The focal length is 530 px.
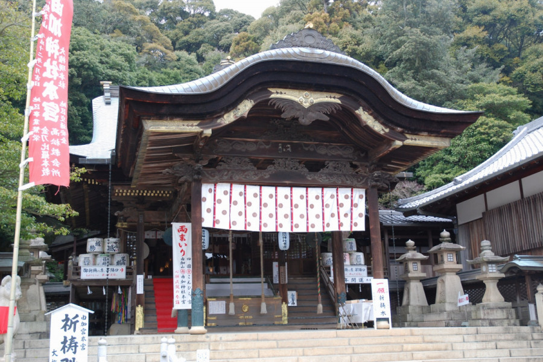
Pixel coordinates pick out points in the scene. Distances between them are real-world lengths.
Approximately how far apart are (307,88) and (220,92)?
71.6 inches

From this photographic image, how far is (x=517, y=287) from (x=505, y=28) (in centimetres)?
2990

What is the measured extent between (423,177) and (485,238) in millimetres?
11570

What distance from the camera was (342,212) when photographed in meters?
12.1

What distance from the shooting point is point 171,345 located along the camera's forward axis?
648cm

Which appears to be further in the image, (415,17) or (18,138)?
(415,17)

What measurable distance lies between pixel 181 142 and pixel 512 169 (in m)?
8.56

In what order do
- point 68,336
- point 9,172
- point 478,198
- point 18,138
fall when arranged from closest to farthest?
point 68,336, point 9,172, point 478,198, point 18,138

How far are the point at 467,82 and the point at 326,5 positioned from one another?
17.8 meters

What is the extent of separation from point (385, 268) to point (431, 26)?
20.3 m

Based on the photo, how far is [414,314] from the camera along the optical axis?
13.8 m

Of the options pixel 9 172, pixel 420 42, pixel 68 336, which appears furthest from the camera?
pixel 420 42

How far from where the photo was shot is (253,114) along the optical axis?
1159cm

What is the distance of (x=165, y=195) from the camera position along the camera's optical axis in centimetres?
1383

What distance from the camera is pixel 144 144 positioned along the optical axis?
34.4 ft

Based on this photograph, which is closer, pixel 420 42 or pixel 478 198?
pixel 478 198

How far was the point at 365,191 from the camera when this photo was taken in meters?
13.0

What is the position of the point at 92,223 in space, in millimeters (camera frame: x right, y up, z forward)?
(-6200, -1474, 18344)

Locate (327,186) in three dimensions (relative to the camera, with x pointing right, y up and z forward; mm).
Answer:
(1303, -134, 12359)

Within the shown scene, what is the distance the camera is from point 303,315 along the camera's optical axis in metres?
15.0

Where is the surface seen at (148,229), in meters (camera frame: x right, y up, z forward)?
(-3.88, -1.53, 16.62)

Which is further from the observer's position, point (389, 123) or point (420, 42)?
point (420, 42)

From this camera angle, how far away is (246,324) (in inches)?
550
